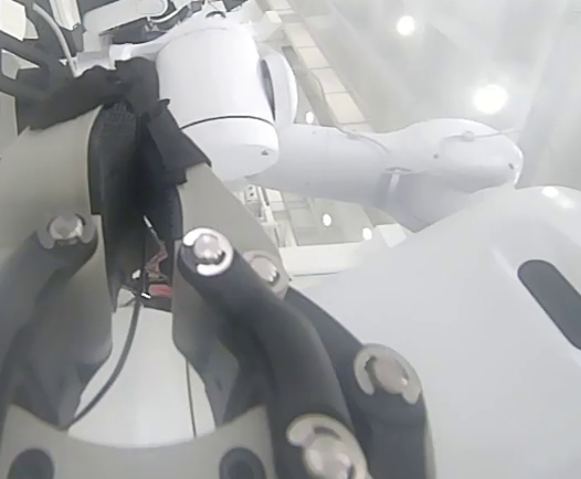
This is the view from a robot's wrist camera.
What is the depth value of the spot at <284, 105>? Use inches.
13.1 in
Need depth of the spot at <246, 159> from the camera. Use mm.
319 mm
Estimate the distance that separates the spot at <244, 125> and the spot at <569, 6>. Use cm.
489.3 cm
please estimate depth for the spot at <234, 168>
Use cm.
32.3 cm
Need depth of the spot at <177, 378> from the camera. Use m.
0.403 m
